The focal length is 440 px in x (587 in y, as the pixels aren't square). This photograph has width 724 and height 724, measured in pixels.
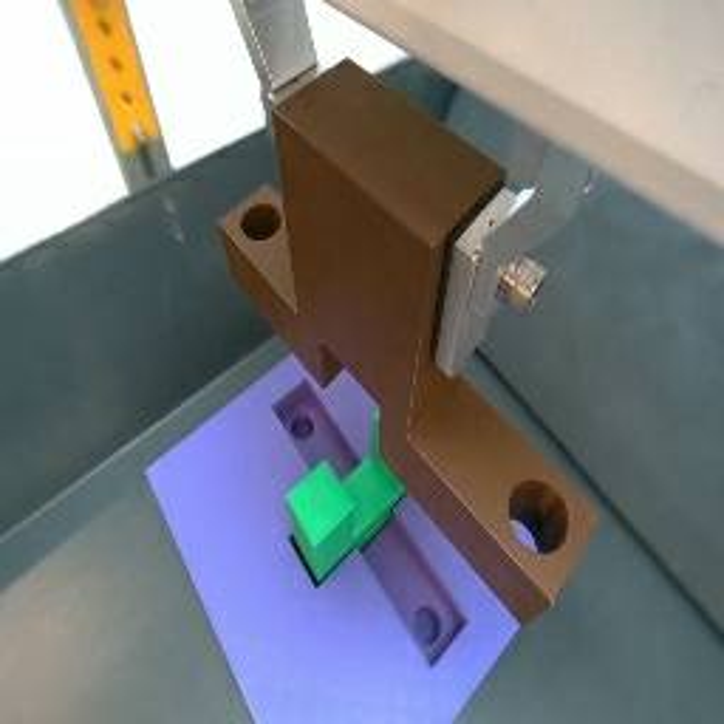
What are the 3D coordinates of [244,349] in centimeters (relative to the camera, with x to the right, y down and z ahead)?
(-10.9, -0.9, 44.0)

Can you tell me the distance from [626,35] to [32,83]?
1.266ft

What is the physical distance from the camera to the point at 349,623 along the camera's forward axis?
0.285m

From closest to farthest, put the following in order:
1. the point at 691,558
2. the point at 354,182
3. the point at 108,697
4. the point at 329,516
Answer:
the point at 354,182, the point at 329,516, the point at 108,697, the point at 691,558

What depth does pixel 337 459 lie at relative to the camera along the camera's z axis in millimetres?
360

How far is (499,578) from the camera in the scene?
0.507 feet

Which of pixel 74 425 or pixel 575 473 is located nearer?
pixel 74 425

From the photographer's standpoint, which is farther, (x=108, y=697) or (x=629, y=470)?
(x=629, y=470)

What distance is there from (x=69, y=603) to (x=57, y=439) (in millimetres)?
96

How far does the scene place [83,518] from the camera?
36.3 cm

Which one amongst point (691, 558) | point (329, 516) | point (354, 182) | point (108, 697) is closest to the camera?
point (354, 182)

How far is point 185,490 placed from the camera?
32.1 cm

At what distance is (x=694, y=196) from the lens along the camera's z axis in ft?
0.199

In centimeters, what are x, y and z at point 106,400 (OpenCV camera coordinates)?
(-20.8, 2.4, 36.7)

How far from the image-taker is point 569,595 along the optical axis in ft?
1.146

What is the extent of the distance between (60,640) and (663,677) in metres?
0.448

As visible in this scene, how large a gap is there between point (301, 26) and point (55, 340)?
291 millimetres

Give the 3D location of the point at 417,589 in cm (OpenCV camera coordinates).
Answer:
(4.5, 12.3, 31.5)

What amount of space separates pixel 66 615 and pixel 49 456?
3.70 inches

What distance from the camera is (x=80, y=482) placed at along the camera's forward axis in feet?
1.237

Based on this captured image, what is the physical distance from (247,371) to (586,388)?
31.4 cm

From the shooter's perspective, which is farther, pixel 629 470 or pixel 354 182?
pixel 629 470

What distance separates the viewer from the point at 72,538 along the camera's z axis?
355 millimetres
